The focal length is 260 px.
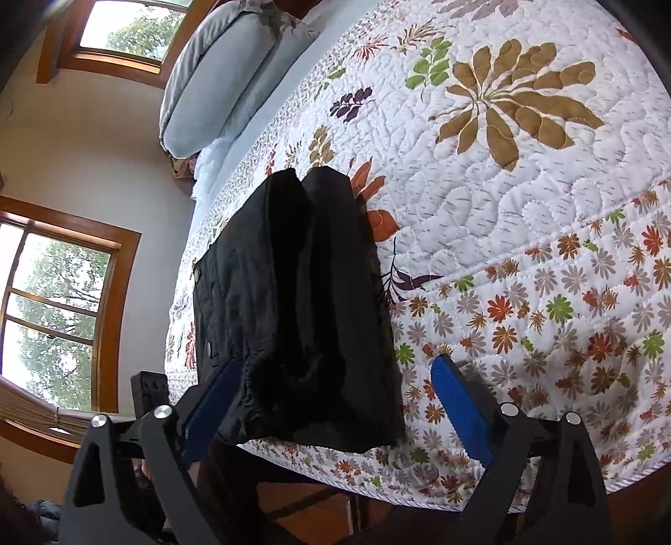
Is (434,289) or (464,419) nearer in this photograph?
(464,419)

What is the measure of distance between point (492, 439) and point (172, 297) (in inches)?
75.62

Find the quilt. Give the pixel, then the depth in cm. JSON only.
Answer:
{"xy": [524, 210], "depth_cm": 10.4}

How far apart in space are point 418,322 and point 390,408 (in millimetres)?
60

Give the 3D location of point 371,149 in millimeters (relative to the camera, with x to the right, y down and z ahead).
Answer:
(34, -127, 216)

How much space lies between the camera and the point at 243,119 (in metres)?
0.81

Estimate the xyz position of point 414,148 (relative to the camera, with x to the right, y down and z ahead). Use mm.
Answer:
(62, -106, 172)

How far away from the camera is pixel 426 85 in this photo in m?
0.17

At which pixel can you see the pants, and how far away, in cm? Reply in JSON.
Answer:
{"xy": [301, 310], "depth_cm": 15.5}

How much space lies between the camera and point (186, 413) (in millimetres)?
70

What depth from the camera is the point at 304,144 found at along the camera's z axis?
1.153 ft

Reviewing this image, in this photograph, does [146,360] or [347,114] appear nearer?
[347,114]

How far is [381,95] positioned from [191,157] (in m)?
2.05

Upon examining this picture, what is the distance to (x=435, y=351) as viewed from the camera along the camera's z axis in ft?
0.46

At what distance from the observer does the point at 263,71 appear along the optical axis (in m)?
0.63

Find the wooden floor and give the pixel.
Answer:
[319, 515]

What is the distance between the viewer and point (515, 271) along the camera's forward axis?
4.24 inches

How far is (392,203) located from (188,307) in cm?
81.5

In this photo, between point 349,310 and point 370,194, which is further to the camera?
point 370,194

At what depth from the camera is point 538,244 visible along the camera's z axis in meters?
0.10
